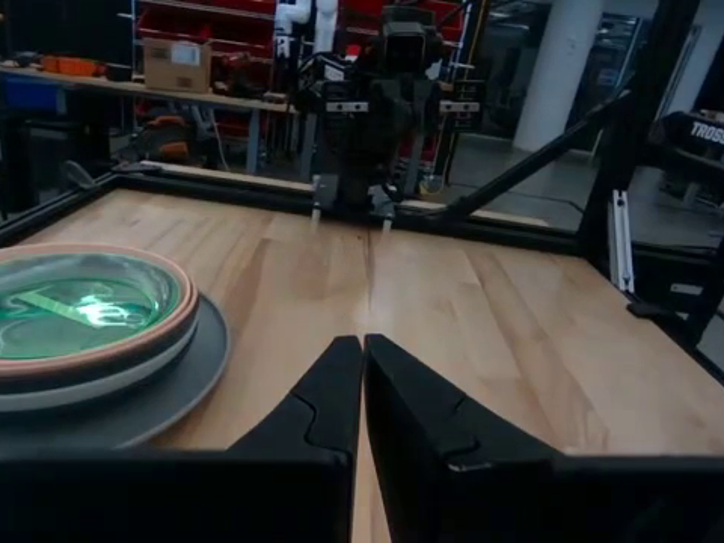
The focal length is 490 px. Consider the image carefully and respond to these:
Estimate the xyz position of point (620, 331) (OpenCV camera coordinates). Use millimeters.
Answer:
(295, 68, 580)

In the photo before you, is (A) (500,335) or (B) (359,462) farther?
(A) (500,335)

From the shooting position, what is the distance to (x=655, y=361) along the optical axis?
0.53 metres

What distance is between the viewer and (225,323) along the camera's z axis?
0.41 m

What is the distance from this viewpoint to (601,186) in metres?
0.77

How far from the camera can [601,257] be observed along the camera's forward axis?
0.78 meters

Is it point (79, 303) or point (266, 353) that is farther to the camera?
point (266, 353)

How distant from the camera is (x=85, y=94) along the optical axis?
296.7 cm

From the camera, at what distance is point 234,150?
340.8 centimetres

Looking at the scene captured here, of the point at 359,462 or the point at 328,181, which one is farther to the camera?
the point at 328,181

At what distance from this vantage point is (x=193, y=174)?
83.7cm

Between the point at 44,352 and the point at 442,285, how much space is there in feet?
1.44

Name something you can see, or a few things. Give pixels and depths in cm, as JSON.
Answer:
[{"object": "translucent teal-green plate", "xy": [50, 303], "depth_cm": 34.4}, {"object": "large grey plate", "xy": [148, 395], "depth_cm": 32.0}]

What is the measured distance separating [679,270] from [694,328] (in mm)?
108

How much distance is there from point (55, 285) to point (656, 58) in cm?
77.4

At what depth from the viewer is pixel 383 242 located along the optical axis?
0.72 meters

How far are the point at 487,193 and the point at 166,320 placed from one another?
576 millimetres

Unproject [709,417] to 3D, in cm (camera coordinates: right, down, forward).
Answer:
(30.3, 12.7, 44.6)
